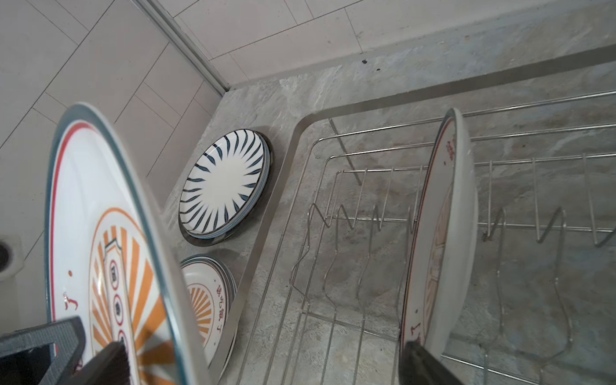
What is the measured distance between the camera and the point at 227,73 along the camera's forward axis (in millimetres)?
731

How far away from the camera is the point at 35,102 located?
472 mm

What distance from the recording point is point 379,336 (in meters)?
0.30

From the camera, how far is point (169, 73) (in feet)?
2.19

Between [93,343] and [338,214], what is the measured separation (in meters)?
0.30

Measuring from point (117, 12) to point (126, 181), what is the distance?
70.9 cm

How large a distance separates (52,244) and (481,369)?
0.32 m

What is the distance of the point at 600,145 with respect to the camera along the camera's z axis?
0.31 m

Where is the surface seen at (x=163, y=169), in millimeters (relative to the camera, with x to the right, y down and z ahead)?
(-363, -52, 687)

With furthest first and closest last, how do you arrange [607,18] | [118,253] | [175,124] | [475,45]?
1. [175,124]
2. [475,45]
3. [607,18]
4. [118,253]

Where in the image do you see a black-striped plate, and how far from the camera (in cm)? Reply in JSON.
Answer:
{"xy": [223, 184], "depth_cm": 51.4}

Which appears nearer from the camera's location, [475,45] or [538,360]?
[538,360]

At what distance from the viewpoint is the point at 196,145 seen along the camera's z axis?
27.10 inches

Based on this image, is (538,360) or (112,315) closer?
(112,315)

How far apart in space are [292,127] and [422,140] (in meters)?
0.22

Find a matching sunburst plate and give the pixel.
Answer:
(438, 234)

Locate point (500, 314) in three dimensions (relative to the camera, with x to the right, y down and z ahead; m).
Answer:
(0.152, 0.092, 0.274)

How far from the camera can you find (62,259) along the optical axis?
0.15 m

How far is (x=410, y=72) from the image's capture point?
0.45 m
